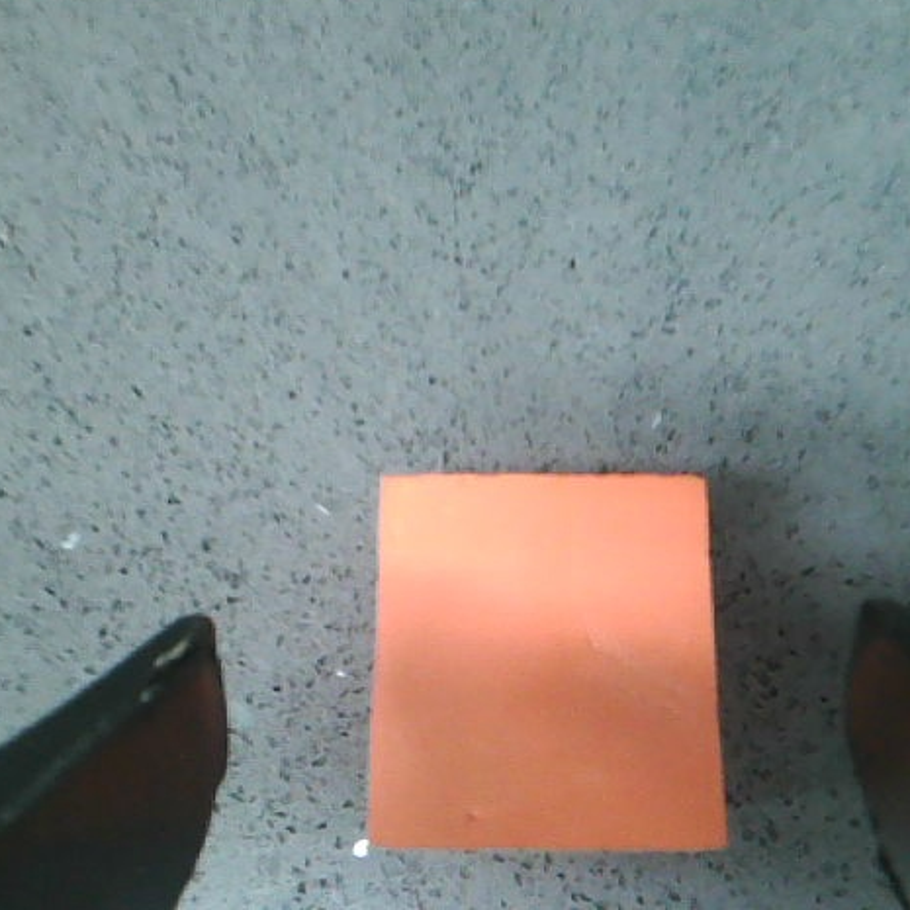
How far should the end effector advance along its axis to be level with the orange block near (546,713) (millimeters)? Approx. 37 mm
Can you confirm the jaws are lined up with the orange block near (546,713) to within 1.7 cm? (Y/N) N
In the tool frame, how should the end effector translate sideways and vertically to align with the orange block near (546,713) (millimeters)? Left: 1 mm and down: 33 mm
